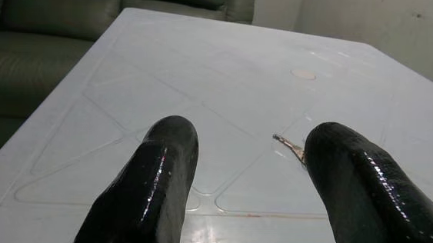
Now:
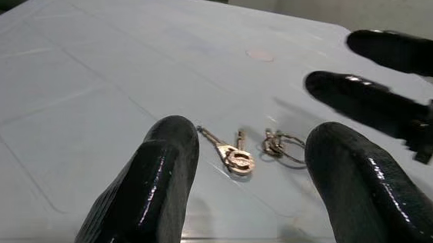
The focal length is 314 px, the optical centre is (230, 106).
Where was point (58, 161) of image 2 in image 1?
hidden
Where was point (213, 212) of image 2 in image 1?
[306, 196]
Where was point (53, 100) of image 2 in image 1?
[162, 115]
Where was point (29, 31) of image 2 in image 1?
[118, 59]
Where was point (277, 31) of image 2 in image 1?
[311, 52]
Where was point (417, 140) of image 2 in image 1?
moved
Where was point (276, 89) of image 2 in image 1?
[325, 104]
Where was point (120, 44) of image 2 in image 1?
[189, 68]
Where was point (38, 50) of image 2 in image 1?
[132, 75]
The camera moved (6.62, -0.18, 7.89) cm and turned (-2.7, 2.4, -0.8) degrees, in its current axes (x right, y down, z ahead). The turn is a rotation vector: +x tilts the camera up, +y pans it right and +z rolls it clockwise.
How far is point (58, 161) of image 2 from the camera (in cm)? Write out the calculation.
In image 1: hidden, so can't triangulate
Depth by eye ≈ 21.6 cm
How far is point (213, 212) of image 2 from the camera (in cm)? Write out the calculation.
In image 1: (306, 196)
Lens distortion: small
Without the rotation = (306, 196) rotated by (2.7, -2.4, 0.8) degrees = (290, 180)
Shift in x = 290 - 213 = 77 px
Pixels from centre = 290 - 230 = 60 px
Depth = (focal length * move right - pixels from centre * move ahead) / shift = (314 * 6.62 - 60 * 7.89) / 77 = (2078.68 - 473.4) / 77 = 1605.28 / 77 = 20.8 cm
